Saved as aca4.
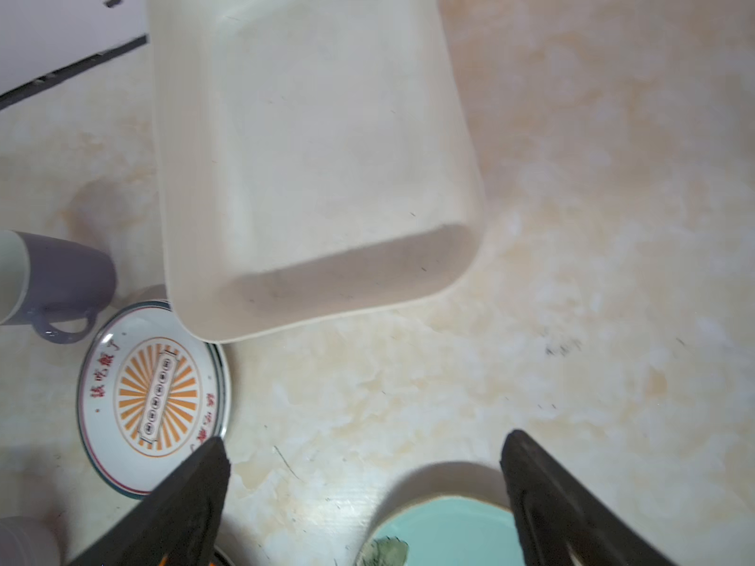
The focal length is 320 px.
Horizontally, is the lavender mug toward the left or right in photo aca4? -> left
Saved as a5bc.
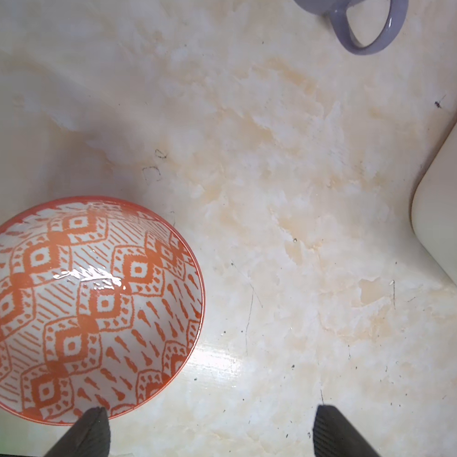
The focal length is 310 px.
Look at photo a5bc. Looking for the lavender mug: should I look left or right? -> right
